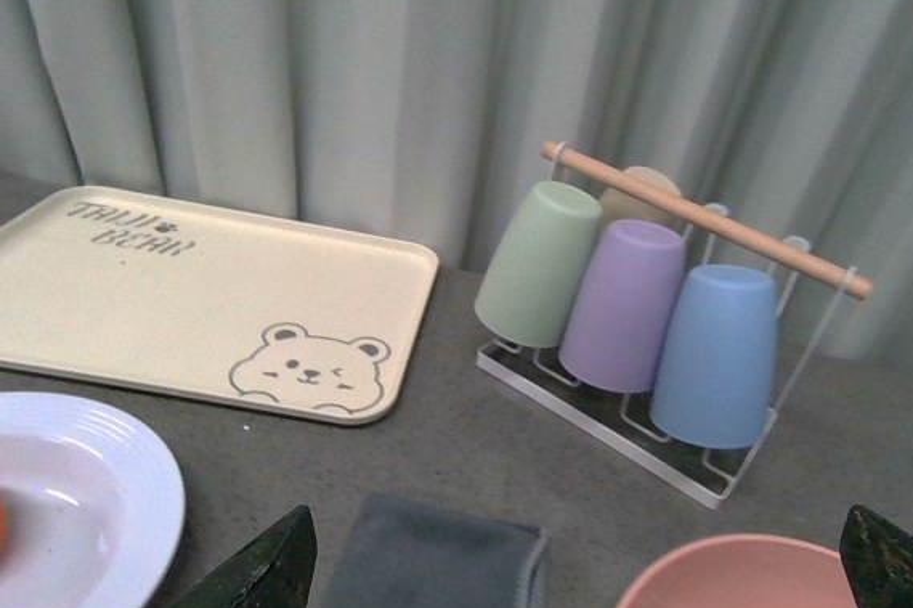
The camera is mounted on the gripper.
- If the robot turns its camera a little to the left, does the orange seen at (5, 528) move toward the middle of the view?
A: no B: yes
- B
- With 12 o'clock as straight ahead, which is closer to the direction of the orange seen at (5, 528) for a viewer at the camera looking where it looks: 3 o'clock or 9 o'clock?
A: 9 o'clock B: 3 o'clock
- A
